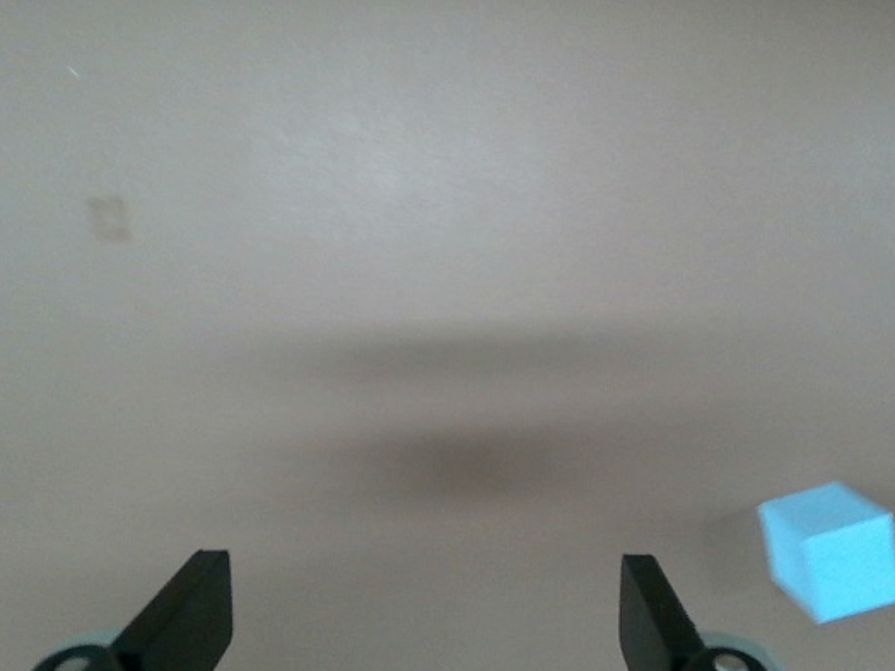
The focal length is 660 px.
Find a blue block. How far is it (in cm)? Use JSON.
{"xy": [830, 543], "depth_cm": 43.3}
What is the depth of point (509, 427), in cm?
45.9
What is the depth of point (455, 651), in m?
0.481
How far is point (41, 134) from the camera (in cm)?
41.4
